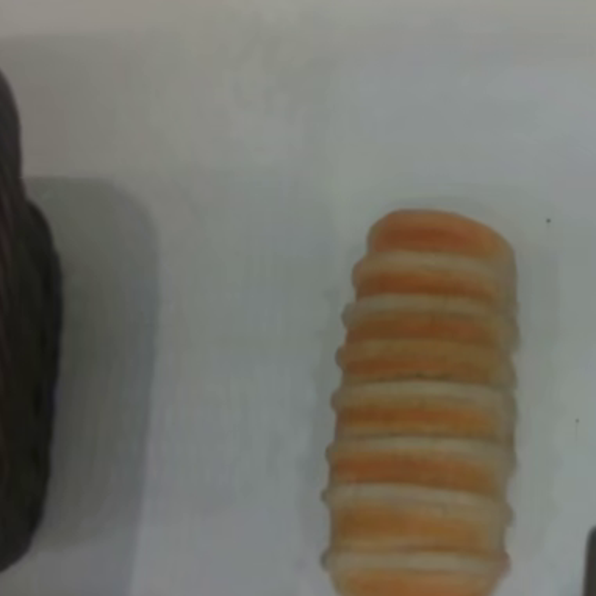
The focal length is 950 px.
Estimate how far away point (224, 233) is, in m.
0.38
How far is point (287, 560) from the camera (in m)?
0.34
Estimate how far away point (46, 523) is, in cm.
35.2
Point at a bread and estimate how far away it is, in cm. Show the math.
Position in the image: (423, 416)
Edge pixels: (336, 413), (515, 426)
Span in the image = √((515 − 336)² + (426 − 413)²) = 179 px
Physical span ≈ 6.1 cm
Depth = focal length × physical span ÷ span in the image = 950 × 6.1 ÷ 179 = 32.4 cm
